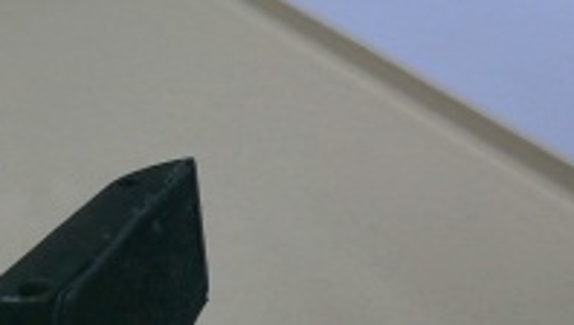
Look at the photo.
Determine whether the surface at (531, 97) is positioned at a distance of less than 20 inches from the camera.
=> Yes
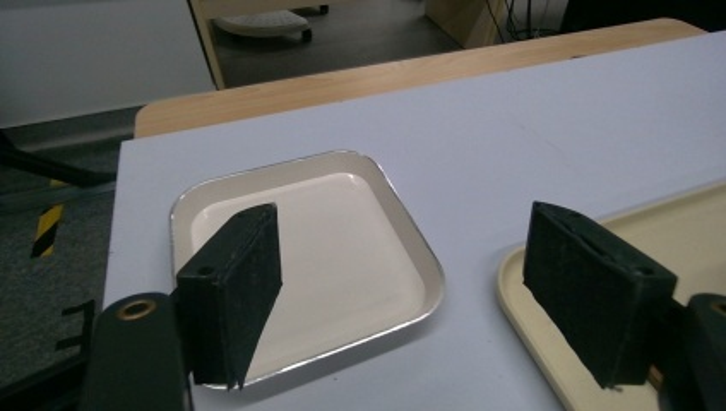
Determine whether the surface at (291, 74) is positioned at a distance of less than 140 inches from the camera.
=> Yes
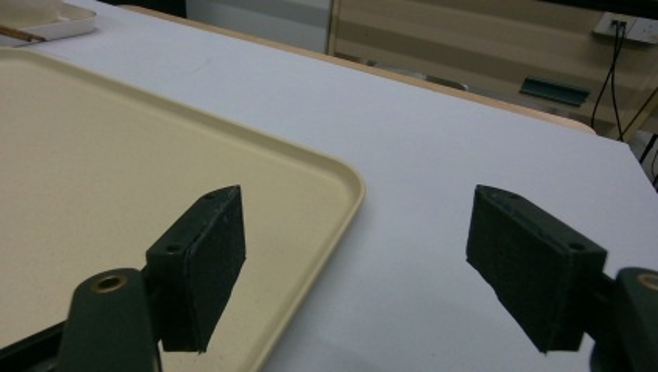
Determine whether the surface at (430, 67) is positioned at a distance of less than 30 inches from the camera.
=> No
